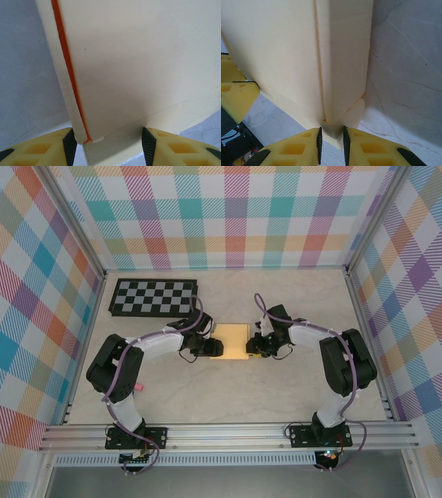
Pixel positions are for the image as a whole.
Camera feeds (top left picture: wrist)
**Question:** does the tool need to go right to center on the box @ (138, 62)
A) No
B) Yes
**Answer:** B)

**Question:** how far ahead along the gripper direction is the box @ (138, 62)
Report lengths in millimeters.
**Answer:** 23 mm.

